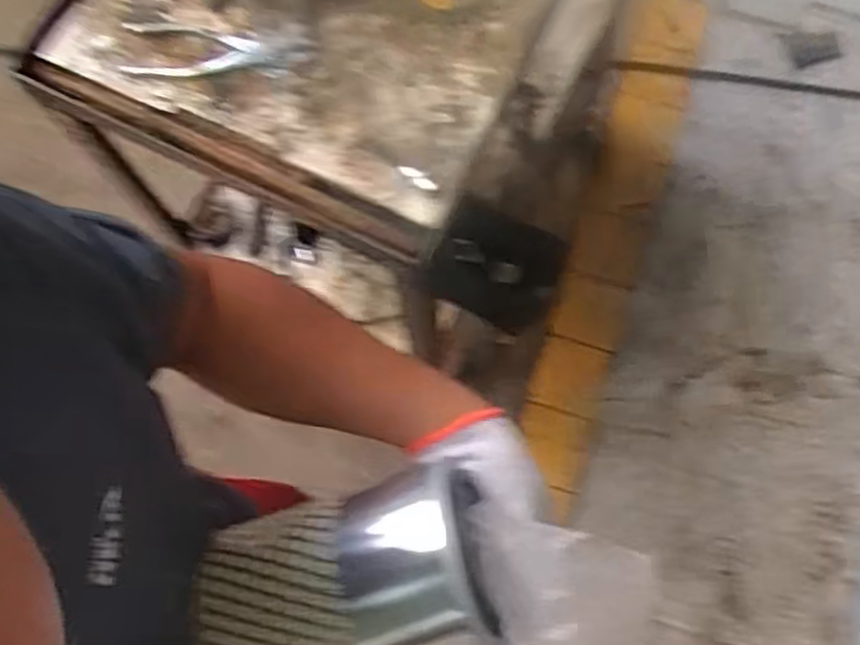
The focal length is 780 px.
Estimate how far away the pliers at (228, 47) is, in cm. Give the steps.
Edge pixels: (124, 30), (315, 44)
Physical size parallel to the image plane ~ 20.5 cm
Size in pixels = sqrt((315 - 124)**2 + (44 - 30)**2) = 192 px
Distance = focal length * physical size / size in pixels = 780 * 20.5 / 192 = 83.3 cm
